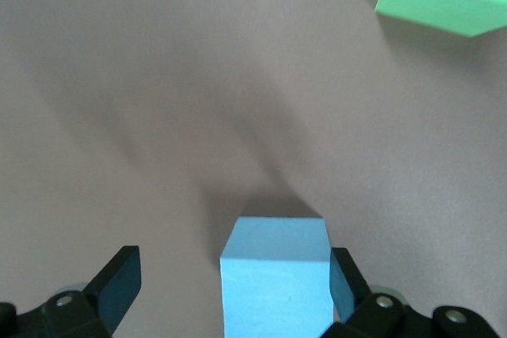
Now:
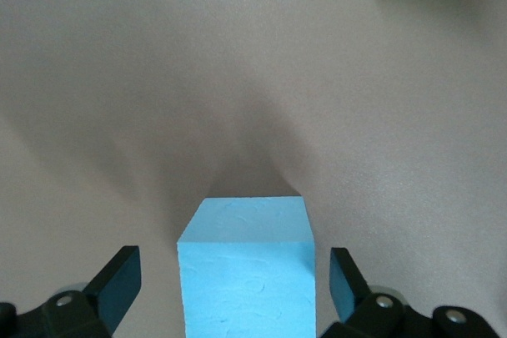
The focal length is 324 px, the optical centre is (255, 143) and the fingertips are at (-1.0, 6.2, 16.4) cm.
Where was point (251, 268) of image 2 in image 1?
[280, 282]
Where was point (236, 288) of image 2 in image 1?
[267, 297]
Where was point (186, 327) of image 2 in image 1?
[225, 328]
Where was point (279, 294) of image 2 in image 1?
[303, 304]
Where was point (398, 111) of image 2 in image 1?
[410, 147]
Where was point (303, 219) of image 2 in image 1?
[325, 239]
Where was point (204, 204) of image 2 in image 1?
[239, 222]
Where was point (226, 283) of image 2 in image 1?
[259, 293]
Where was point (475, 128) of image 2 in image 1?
[480, 163]
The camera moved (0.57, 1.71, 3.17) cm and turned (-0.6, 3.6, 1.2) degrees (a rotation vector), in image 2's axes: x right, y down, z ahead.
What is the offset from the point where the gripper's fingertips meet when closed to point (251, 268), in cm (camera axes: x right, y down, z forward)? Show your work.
Same point in image 1: (280, 282)
Lens distortion: small
With the camera's turn undone = (280, 282) rotated by (0.6, -3.6, -1.2) degrees = (262, 277)
Shift in x = 262 - 251 = 11 px
Pixels from centre = 262 - 255 = 7 px
Depth = (focal length * move right - pixels from centre * move ahead) / shift = (324 * 0.57 - 7 * 3.17) / 11 = (184.68 - 22.19) / 11 = 162.49 / 11 = 14.8 cm
Right of the camera = (x - centre x) * depth / focal length = (251 - 255) * 14.8 / 324 = -0.2 cm
Down from the camera = (y - centre y) * depth / focal length = (268 - 143) * 14.8 / 324 = 5.7 cm
Offset = (right, down, depth) - fingertips = (-0.2, 5.7, 14.8) - (-1.0, 6.2, 16.4) = (0.8, -0.5, -1.6) cm
If I closed now, would that point be between the fingertips? yes
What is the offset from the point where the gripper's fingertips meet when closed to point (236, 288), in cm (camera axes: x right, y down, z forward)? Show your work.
Same point in image 1: (267, 297)
Lens distortion: small
With the camera's turn undone = (267, 297) rotated by (0.6, -3.6, -1.2) degrees = (250, 293)
Shift in x = 250 - 236 = 14 px
Pixels from centre = 250 - 255 = -5 px
Depth = (focal length * move right - pixels from centre * move ahead) / shift = (324 * 0.57 - (-5) * 3.17) / 14 = (184.68 - (-15.85)) / 14 = 200.53 / 14 = 14.3 cm
Right of the camera = (x - centre x) * depth / focal length = (236 - 255) * 14.3 / 324 = -0.8 cm
Down from the camera = (y - centre y) * depth / focal length = (288 - 143) * 14.3 / 324 = 6.4 cm
Offset = (right, down, depth) - fingertips = (-0.8, 6.4, 14.3) - (-1.0, 6.2, 16.4) = (0.2, 0.2, -2.1) cm
If I closed now, would that point be between the fingertips? yes
